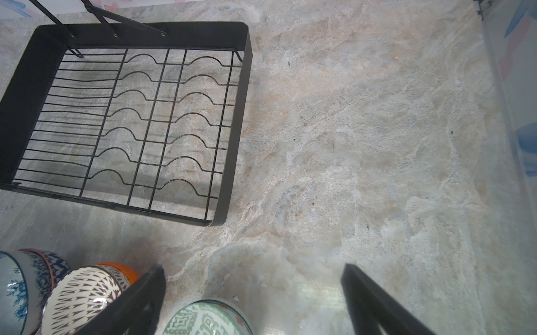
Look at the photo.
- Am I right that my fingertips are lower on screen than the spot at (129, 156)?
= yes
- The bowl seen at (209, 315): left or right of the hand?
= left
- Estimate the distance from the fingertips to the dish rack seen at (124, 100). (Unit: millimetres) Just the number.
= 400
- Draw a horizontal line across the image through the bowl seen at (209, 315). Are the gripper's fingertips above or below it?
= above
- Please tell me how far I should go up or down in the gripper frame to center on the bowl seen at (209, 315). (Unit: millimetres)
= 136 down
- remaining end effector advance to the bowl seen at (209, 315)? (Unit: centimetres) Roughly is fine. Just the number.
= 5
